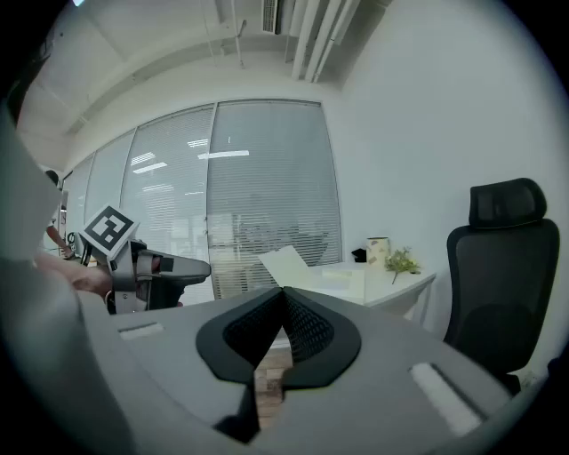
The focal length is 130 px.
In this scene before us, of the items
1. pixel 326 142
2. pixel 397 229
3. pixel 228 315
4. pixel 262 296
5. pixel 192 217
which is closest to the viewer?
pixel 228 315

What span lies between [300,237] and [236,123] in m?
1.175

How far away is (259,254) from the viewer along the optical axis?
101.1 cm

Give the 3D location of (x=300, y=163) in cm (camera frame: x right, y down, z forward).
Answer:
(13.0, -51.2, 107.7)

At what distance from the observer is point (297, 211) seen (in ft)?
3.474

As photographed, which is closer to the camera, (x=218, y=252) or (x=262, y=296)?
(x=262, y=296)

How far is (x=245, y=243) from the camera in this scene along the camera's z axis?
3.287 ft

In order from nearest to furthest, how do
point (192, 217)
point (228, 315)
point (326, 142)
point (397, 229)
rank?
point (228, 315), point (397, 229), point (192, 217), point (326, 142)

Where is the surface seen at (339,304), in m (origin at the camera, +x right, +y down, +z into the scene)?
(0.034, 0.052, 0.075)

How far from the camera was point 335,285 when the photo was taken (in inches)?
23.60

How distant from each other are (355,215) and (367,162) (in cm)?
46.5

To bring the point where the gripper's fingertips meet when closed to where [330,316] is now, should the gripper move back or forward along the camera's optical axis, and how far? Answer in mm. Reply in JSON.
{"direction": "back", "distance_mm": 43}

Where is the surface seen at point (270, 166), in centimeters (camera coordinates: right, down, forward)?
(-12.1, -46.6, 104.8)

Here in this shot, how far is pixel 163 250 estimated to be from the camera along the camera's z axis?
0.888 meters

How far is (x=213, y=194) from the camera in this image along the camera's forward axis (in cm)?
98.0

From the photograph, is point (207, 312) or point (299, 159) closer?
point (207, 312)

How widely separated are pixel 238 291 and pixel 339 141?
1560 millimetres

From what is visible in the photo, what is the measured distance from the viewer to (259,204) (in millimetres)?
1028

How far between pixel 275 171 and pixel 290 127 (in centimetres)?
47.5

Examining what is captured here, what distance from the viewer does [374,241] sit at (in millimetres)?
844

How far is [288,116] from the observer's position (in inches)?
42.91

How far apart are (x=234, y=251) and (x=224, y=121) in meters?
1.192

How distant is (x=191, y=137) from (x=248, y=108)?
1.987ft

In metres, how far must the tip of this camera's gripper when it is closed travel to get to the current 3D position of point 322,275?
0.742

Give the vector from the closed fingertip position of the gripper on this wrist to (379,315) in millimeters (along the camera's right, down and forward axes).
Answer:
(59, -1, -49)

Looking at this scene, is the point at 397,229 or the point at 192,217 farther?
the point at 192,217

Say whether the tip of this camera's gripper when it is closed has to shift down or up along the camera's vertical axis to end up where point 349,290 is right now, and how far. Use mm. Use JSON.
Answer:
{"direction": "down", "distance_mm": 201}
